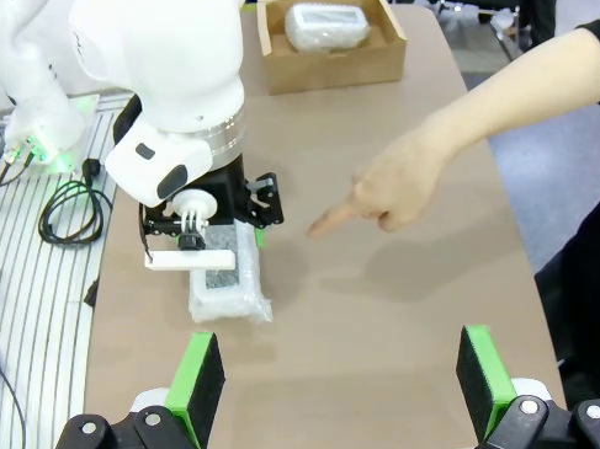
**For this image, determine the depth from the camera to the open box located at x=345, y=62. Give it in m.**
0.713 m

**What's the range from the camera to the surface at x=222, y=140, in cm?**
37.0 cm

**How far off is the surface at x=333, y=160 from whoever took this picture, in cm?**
67.4 cm

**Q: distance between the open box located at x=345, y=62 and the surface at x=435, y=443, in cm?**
58.7 cm

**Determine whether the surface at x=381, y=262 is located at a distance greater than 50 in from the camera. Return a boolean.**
false

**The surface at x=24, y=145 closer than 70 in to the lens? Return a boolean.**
true

